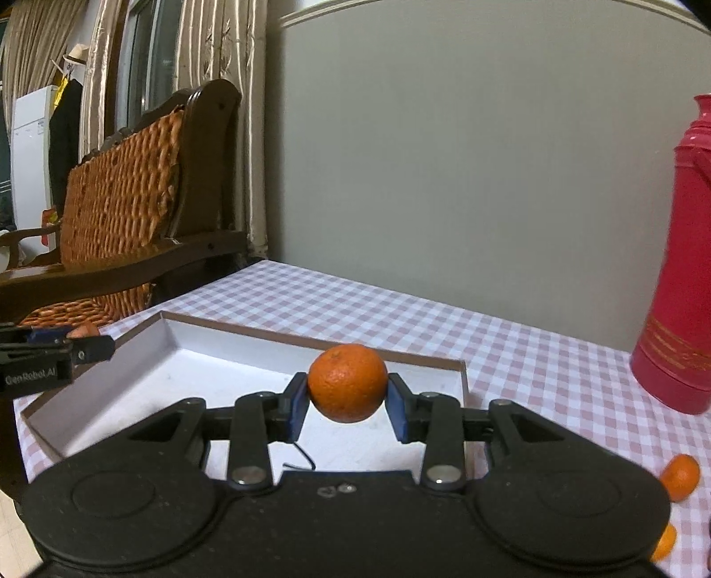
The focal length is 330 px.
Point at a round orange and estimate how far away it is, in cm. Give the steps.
Position in the image: (349, 376)
Edge pixels: (347, 344), (347, 423)
Size in pixels = 423 - 344 = 79 px
True size ≈ 3.3 cm
Distance = focal length × true size / size in pixels = 330 × 3.3 / 79 = 13.8 cm
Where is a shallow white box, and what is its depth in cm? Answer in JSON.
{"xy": [171, 358], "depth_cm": 33.2}
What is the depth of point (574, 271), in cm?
40.0
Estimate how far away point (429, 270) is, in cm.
54.1
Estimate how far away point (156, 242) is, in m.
0.560
